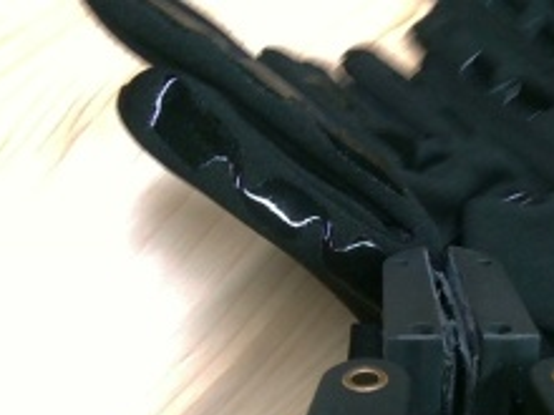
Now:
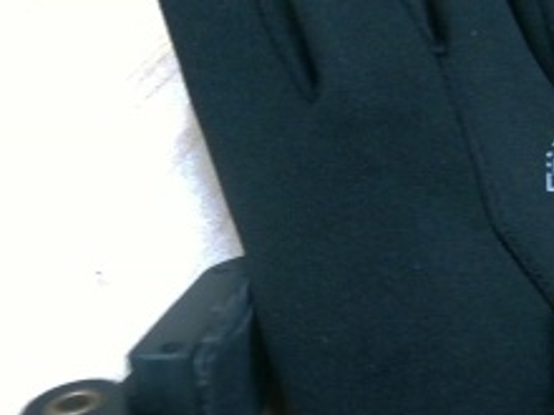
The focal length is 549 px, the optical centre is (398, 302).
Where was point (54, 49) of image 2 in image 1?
out of view
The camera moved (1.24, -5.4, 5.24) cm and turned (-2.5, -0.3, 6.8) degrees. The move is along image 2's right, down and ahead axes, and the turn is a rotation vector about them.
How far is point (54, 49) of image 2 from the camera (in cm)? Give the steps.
Same point in image 1: out of view, so can't triangulate
Depth ≈ 12.1 cm
